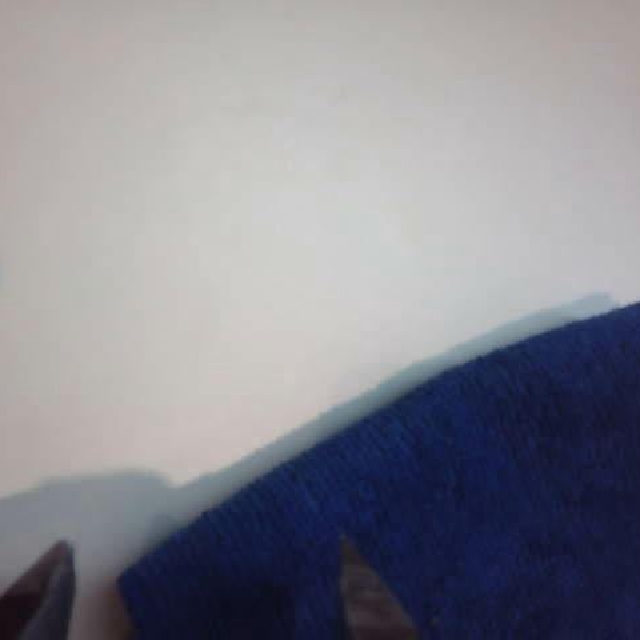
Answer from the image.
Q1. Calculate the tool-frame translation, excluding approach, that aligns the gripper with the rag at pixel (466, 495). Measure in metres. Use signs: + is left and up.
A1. (-0.054, -0.021)

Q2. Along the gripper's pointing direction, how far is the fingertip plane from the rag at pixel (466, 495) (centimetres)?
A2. 3.7

